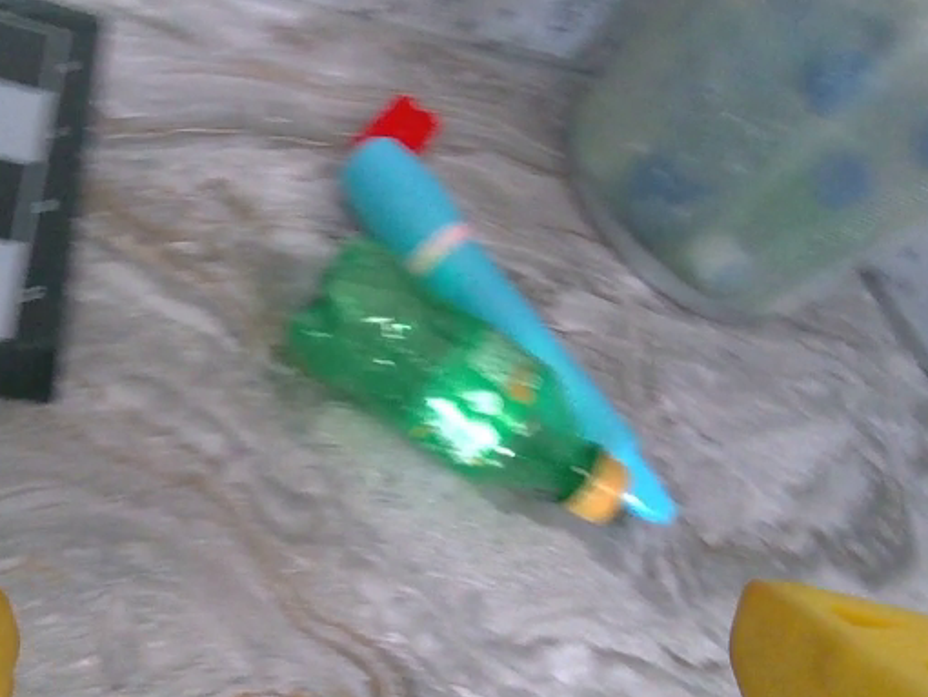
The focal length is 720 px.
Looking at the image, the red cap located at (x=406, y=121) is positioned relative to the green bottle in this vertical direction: up.
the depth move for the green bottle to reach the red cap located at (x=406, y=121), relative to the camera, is farther
